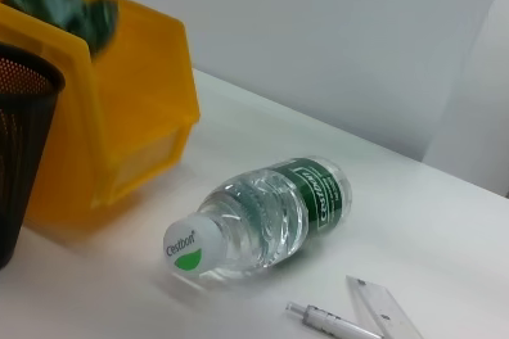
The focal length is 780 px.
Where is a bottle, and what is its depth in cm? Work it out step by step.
Position in the image: (256, 220)
Endpoints: (235, 176), (278, 262)
Size in pixels = sqrt((278 - 235)^2 + (262 - 176)^2) = 96 px
True size: about 5.8 cm
Depth = focal length * true size / size in pixels = 780 * 5.8 / 96 = 47.1 cm
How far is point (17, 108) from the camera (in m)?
0.371
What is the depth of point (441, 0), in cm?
83.2
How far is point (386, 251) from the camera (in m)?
0.595
